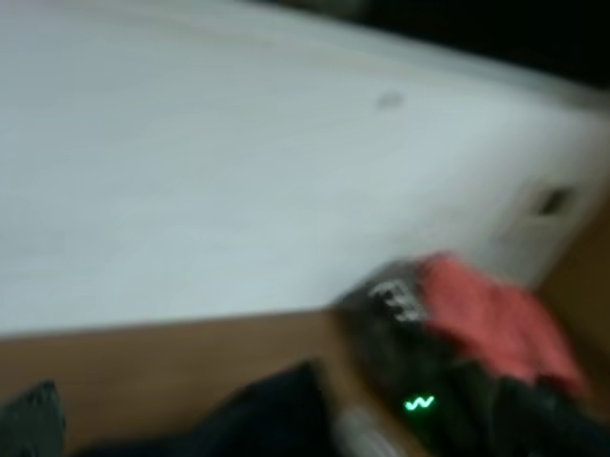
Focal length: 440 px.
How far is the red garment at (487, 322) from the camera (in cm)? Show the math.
Physical size ≈ 21.6 cm
Edge pixels: (422, 292), (575, 362)
Size in the image = √((575 − 422)² + (362 − 292)²) = 168 px
Depth = focal length × physical size / size in the image = 440 × 21.6 / 168 = 56.6 cm
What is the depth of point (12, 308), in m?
0.49
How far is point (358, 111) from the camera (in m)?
0.51
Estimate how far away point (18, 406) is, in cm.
7.9
